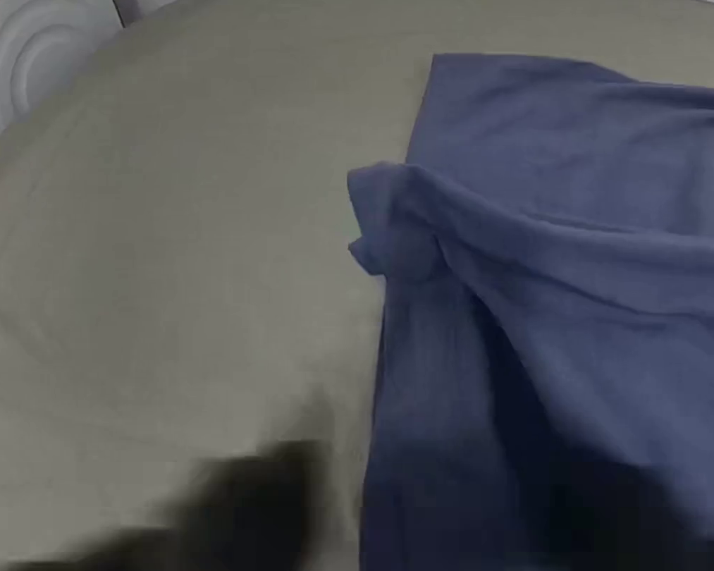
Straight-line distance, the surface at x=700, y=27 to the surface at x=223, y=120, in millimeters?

619 millimeters

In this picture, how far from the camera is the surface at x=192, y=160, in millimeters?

259 millimeters

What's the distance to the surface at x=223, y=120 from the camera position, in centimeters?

28.6 centimeters

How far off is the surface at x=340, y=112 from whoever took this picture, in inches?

10.0 inches

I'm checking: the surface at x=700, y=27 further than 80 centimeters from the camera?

no

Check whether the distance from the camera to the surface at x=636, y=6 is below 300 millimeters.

no

